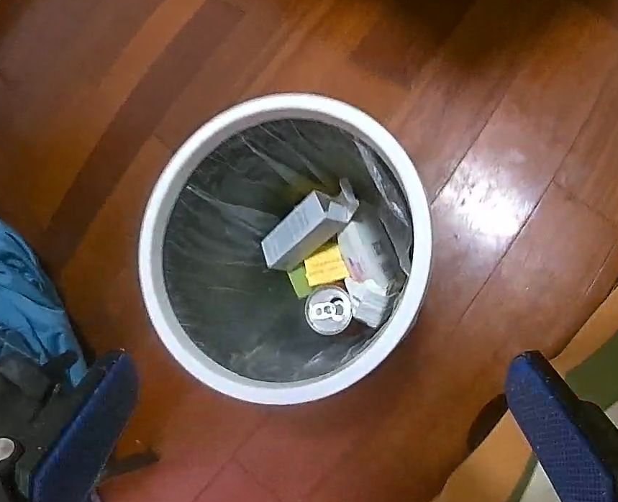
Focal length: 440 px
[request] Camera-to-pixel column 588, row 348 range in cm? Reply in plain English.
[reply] Close to 26.6 cm.
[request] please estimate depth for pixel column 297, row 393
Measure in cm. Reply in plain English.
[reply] It's 30.8 cm away.
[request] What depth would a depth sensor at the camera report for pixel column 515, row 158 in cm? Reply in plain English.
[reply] Somewhere near 53.2 cm.
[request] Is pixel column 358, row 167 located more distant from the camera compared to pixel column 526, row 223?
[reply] Nope.
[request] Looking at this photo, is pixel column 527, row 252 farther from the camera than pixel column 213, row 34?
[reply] Nope.
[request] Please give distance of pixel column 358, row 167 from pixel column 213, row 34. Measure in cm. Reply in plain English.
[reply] 52.9 cm or so.
